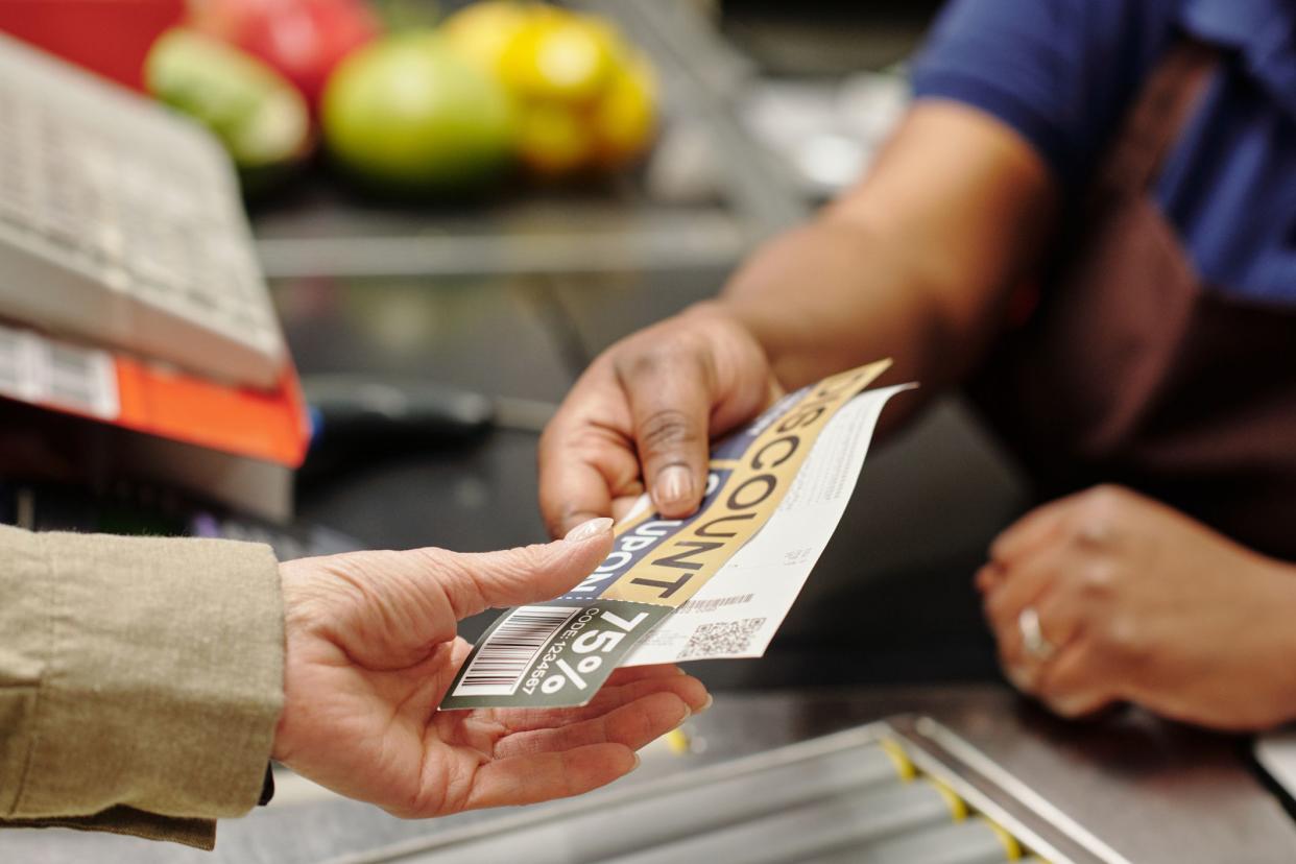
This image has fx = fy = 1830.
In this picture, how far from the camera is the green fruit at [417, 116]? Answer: roughly 1023 millimeters
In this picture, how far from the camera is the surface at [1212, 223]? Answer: roughly 729 millimeters
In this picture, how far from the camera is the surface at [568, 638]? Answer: roughly 505 millimeters
